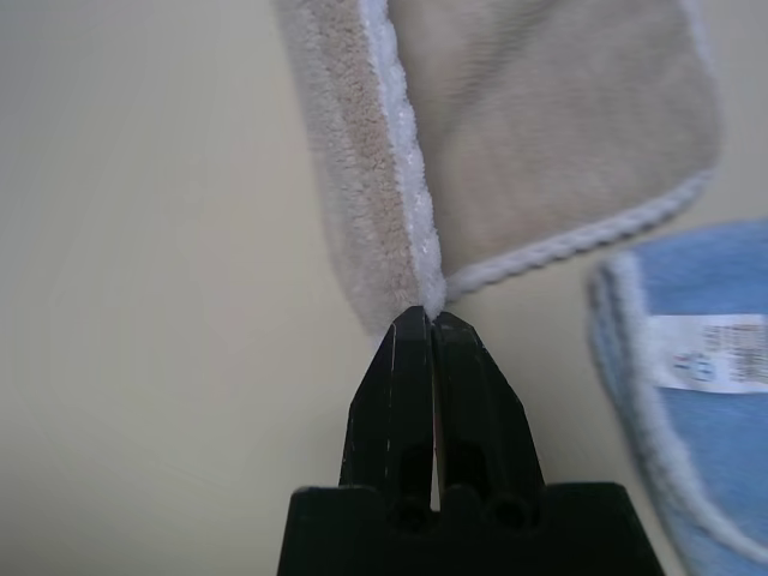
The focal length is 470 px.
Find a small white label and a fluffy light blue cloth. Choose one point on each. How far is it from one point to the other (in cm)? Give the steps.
Small white label: at (702, 353), depth ≈ 15.3 cm
Fluffy light blue cloth: at (700, 443), depth ≈ 15.5 cm
Difference in the image plane ≈ 3.0 cm
Depth difference = 15.5 - 15.3 = 0.2 cm
Total distance = √(difference in the image plane² + depth difference²) = √(3.0² + 0.2²) = 3.0 cm
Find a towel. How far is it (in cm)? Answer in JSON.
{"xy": [495, 138], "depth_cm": 19.1}
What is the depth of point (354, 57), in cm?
15.4
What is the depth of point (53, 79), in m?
0.174
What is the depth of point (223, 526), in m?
0.175
